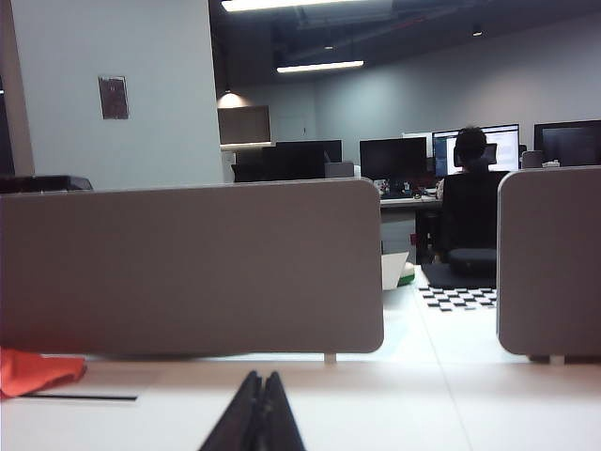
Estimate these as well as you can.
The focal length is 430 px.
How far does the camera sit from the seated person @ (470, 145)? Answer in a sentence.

Relative to the camera, the seated person @ (470, 145) sits at a depth of 2.70 m.

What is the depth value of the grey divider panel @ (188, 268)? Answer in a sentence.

Judging by eye, the grey divider panel @ (188, 268) is 0.79 m from the camera.

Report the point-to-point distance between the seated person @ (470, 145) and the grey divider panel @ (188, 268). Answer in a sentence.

The vector from the seated person @ (470, 145) to the grey divider panel @ (188, 268) has a length of 2.36 m.

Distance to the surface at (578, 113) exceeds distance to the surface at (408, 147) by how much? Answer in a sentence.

Subtracting the depth of the surface at (408, 147) from that of the surface at (578, 113) gives 1.01 m.

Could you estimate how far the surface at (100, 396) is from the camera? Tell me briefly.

The surface at (100, 396) is at a depth of 0.74 m.

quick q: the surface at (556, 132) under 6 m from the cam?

Yes.

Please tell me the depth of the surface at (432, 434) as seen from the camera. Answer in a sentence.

The surface at (432, 434) appears at a camera distance of 0.59 m.

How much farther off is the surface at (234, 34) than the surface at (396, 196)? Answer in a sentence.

From the camera, the surface at (234, 34) is more distant than the surface at (396, 196) by 1.82 m.

